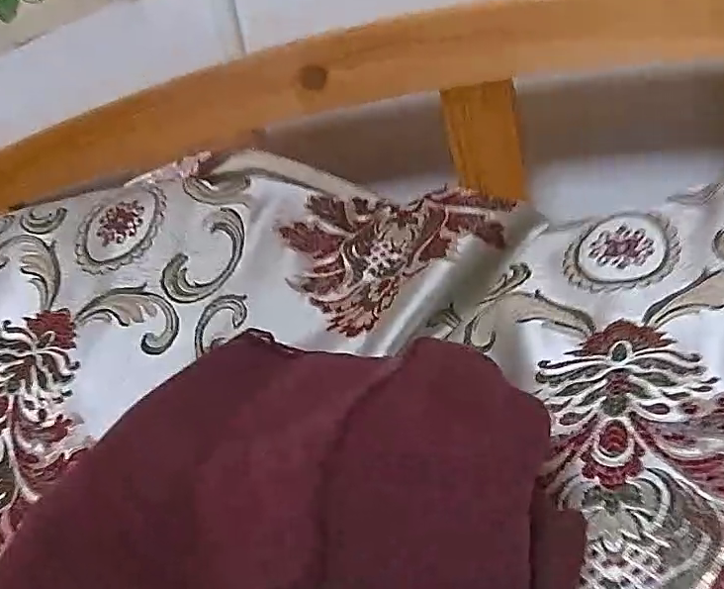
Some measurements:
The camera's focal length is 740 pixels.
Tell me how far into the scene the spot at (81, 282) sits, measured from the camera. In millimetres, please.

approx. 463 millimetres

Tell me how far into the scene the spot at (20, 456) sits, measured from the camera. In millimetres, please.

approx. 381 millimetres

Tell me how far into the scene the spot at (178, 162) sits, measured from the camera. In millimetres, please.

approx. 538 millimetres

